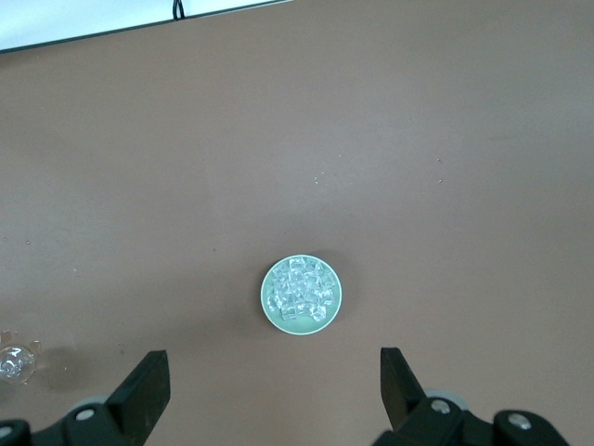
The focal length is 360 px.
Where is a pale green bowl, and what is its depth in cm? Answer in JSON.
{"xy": [302, 325], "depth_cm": 61.1}
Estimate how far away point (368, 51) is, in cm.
62.5
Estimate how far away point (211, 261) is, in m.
0.638
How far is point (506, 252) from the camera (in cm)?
65.0
